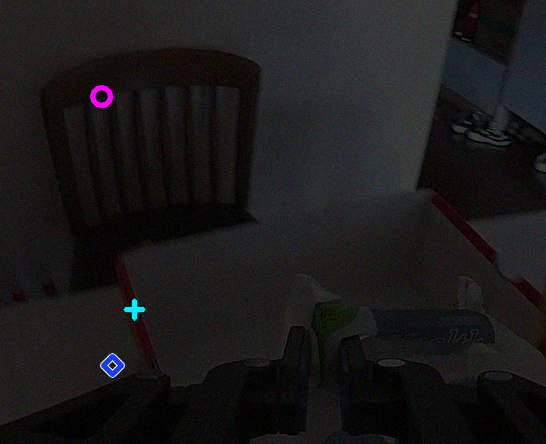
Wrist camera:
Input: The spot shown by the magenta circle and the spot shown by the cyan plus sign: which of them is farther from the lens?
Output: the spot shown by the magenta circle
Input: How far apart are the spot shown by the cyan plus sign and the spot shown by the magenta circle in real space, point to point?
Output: 725 millimetres
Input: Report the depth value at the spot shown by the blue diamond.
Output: 387 millimetres
